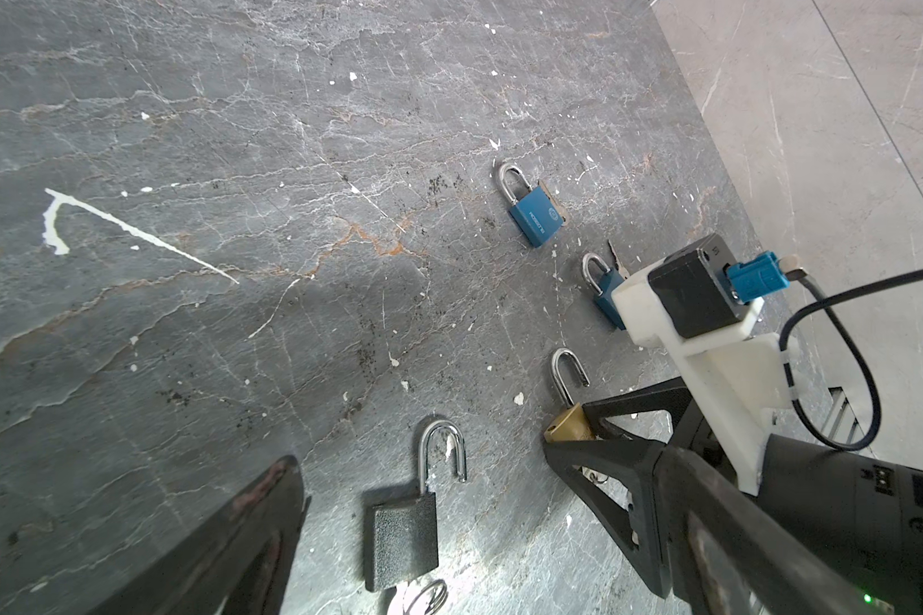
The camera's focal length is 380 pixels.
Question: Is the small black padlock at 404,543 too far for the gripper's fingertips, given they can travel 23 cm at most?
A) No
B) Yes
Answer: A) No

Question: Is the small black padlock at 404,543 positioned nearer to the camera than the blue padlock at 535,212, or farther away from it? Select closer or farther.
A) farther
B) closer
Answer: B) closer

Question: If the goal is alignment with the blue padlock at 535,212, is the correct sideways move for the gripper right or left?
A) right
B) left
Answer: A) right

